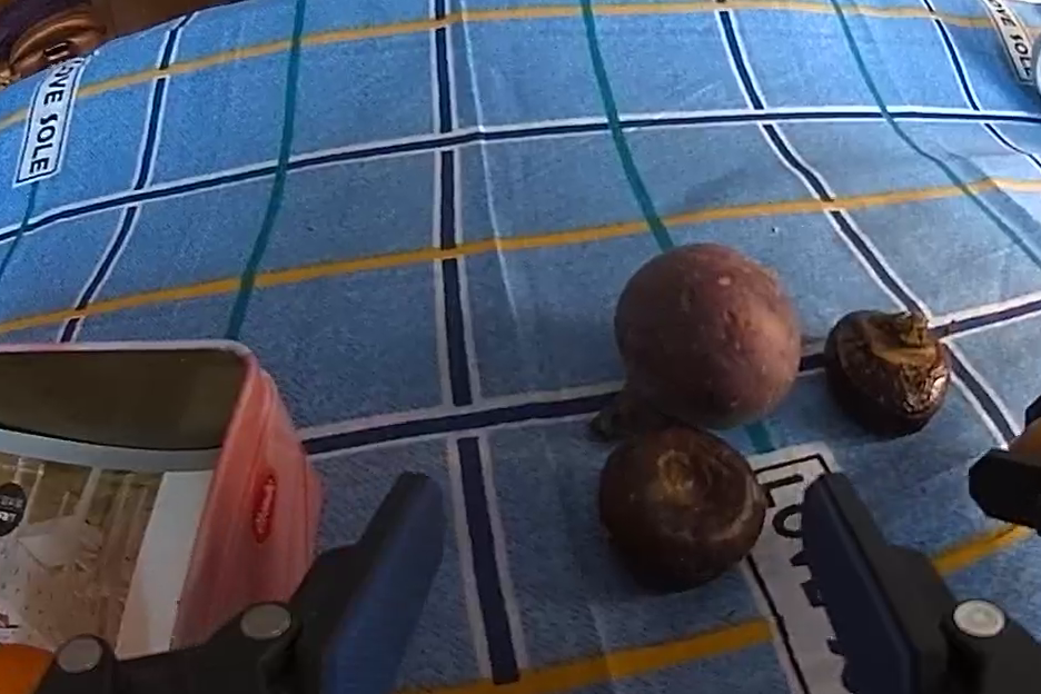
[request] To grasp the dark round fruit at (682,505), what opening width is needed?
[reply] 36 millimeters
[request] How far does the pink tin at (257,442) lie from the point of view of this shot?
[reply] 126 millimeters
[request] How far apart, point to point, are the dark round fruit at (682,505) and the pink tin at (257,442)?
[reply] 92 millimeters
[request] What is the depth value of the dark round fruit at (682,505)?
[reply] 143 millimeters
